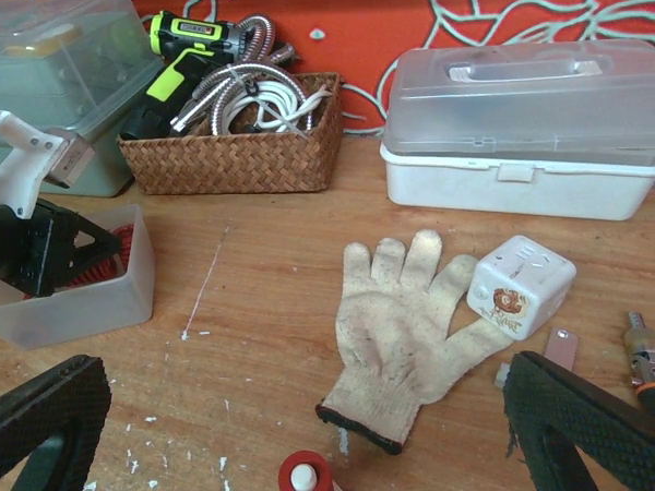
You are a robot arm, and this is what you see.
Tell me whether the white cube at (522, 280) or the screwdriver at (639, 338) is closer to the end effector's fingertips. the white cube
how much distance between gripper fingers and the glove at (401, 360) 0.266 metres
